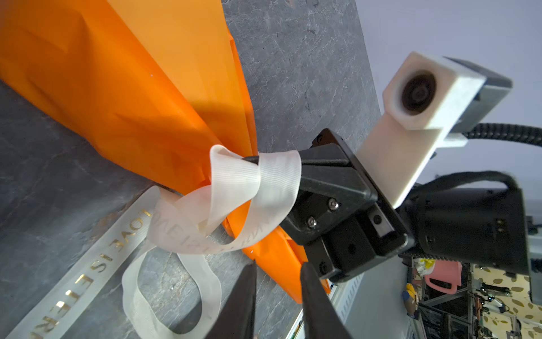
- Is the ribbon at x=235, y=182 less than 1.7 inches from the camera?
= no
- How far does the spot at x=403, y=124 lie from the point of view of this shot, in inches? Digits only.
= 4.3
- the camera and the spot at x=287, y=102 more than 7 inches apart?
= yes
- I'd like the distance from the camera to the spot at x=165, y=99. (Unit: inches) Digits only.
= 4.4
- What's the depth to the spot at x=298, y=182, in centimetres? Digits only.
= 10.7
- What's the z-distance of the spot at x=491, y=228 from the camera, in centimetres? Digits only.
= 13.0
